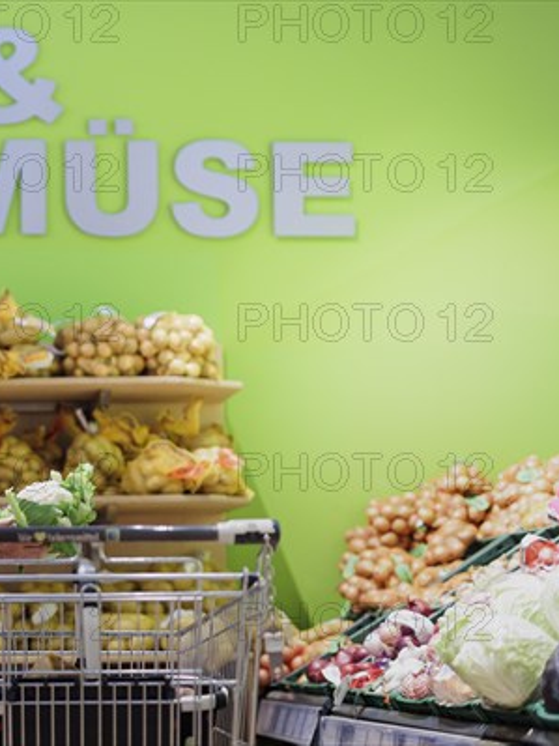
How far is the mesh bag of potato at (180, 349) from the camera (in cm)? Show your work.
Edge pixels: (139, 345), (220, 345)
Physical size ≈ 33.0 cm
Size in pixels = 220 − 139 = 81 px
Focal length ≈ 1580 px
Distance from the camera = focal length × physical size ÷ size in pixels = 1580 × 33.0 ÷ 81 = 643.7 cm
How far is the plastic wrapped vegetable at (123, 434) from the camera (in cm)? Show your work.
Edge pixels: (99, 409), (142, 448)
Physical size ≈ 23.9 cm
Size in pixels = √((142 − 99)² + (448 − 409)²) = 58 px
Distance from the camera = focal length × physical size ÷ size in pixels = 1580 × 23.9 ÷ 58 = 651.1 cm
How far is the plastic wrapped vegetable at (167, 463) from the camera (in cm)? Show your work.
Edge pixels: (123, 471), (205, 470)
Physical size ≈ 32.4 cm
Size in pixels = √((205 − 123)² + (471 − 470)²) = 82 px
Distance from the camera = focal length × physical size ÷ size in pixels = 1580 × 32.4 ÷ 82 = 624.3 cm
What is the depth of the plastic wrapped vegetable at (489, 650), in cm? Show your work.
Edge pixels: (438, 632), (539, 682)
Physical size ≈ 25.2 cm
Size in pixels = √((539 − 438)² + (682 − 632)²) = 113 px
Distance from the camera = focal length × physical size ÷ size in pixels = 1580 × 25.2 ÷ 113 = 352.4 cm
